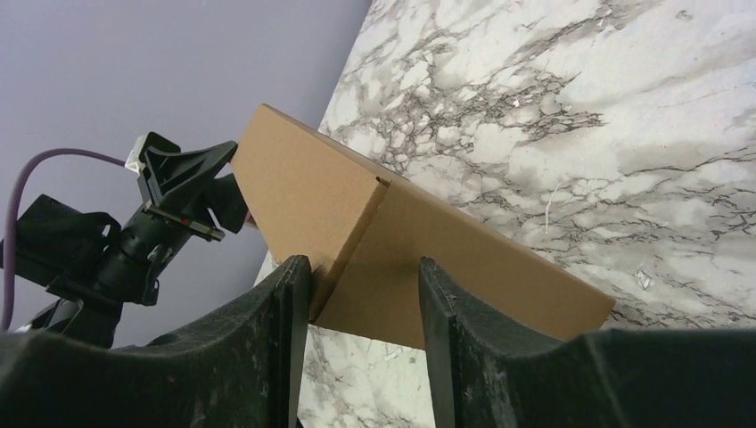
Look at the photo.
**How far should you strafe to line up with the box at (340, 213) in inches?**
0.4 to the left

